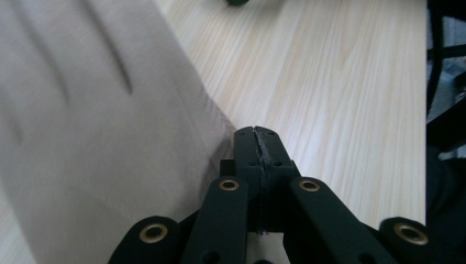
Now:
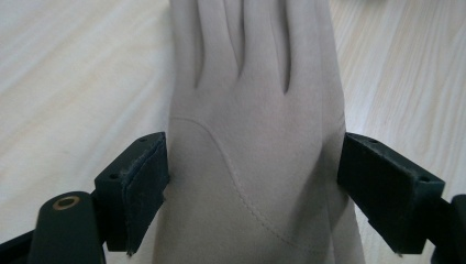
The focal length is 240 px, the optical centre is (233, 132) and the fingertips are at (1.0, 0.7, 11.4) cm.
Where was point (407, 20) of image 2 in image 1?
[299, 41]
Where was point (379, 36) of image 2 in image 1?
[268, 63]
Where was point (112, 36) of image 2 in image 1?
out of view
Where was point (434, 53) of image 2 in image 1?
[327, 77]
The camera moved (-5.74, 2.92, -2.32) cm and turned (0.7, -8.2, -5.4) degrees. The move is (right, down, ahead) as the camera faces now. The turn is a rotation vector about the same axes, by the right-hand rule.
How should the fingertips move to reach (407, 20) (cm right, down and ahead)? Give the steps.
Same point in image 1: (299, 41)
Lens distortion: small
With the camera's turn undone = (299, 41) rotated by (-0.7, 8.2, 5.4) degrees = (346, 48)
Disparity in x = 346 - 407 = -61 px
Pixels from centre = 346 - 233 = 113 px
Depth = (focal length * move right - pixels from centre * move ahead) / disparity = (240 * (-5.74) - 113 * (-2.32)) / (-61) = (-1377.6 - (-262.16)) / (-61) = -1115.44 / (-61) = 18.3 cm
Right of the camera ~ 13.4 cm
Down from the camera ~ -8.7 cm
From the fingertips = (right, down, depth) - fingertips = (13.4, -8.7, 18.3) - (1.0, 0.7, 11.4) = (12.4, -9.4, 6.9) cm
Would the fingertips close on that exact spot? no
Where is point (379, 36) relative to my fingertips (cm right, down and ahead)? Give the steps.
Same point in image 1: (268, 63)
Lens distortion: small
With the camera's turn undone = (268, 63) rotated by (-0.7, 8.2, 5.4) degrees = (310, 69)
Disparity in x = 310 - 379 = -69 px
Pixels from centre = 310 - 233 = 77 px
Depth = (focal length * move right - pixels from centre * move ahead) / disparity = (240 * (-5.74) - 77 * (-2.32)) / (-69) = (-1377.6 - (-178.64)) / (-69) = -1198.96 / (-69) = 17.4 cm
Right of the camera ~ 10.8 cm
Down from the camera ~ -7.0 cm
From the fingertips = (right, down, depth) - fingertips = (10.8, -7.0, 17.4) - (1.0, 0.7, 11.4) = (9.8, -7.7, 6.0) cm
Would the fingertips close on that exact spot? no
